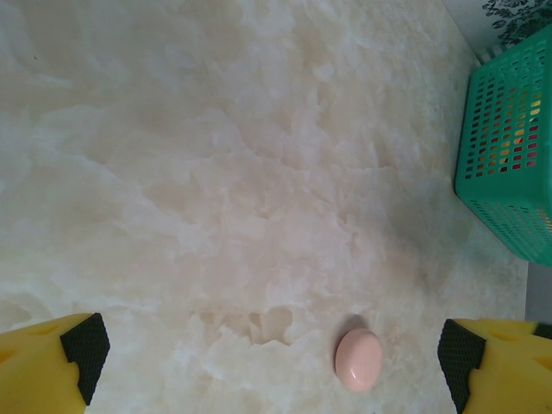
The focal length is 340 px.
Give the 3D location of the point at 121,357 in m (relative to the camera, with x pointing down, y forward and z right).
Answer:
(0.076, 0.174, -0.077)

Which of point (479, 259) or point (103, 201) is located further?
point (479, 259)

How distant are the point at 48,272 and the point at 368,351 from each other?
0.788ft

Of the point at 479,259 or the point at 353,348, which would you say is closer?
the point at 353,348

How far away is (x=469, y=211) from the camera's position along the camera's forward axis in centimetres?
46.0

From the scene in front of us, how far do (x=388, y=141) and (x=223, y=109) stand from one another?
190 millimetres

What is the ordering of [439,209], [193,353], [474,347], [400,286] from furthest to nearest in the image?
[439,209], [400,286], [193,353], [474,347]

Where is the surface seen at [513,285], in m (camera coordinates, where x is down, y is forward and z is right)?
(0.127, 0.569, 0.413)

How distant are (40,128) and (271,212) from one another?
14.2 cm

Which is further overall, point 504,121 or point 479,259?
point 479,259

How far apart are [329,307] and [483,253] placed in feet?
1.104

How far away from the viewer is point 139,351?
7.09 inches

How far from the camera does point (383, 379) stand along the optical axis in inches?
12.62

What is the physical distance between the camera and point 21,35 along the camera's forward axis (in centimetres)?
15.2

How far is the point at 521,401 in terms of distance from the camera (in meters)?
0.061

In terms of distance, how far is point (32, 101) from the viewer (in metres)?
0.154

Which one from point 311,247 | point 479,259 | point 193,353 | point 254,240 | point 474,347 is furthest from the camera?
point 479,259

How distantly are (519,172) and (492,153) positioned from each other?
1.81 inches

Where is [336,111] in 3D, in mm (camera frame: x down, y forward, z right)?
(-84, 289, 57)

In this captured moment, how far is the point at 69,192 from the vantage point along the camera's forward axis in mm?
162

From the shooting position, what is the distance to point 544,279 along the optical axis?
66.6cm

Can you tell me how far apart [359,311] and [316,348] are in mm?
58

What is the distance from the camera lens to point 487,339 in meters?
0.072
